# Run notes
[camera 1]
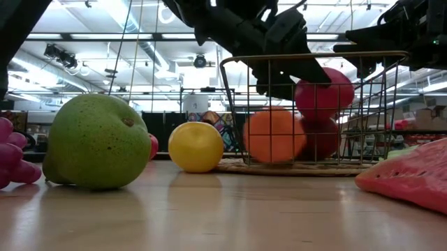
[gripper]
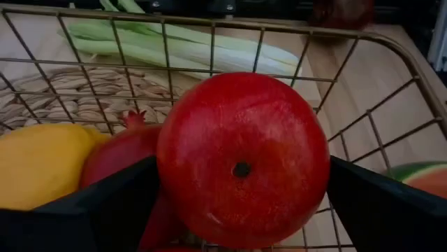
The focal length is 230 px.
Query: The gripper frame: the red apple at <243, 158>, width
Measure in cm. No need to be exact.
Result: around 6 centimetres
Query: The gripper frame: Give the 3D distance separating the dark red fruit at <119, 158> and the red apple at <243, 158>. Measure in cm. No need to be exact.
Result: around 8 centimetres
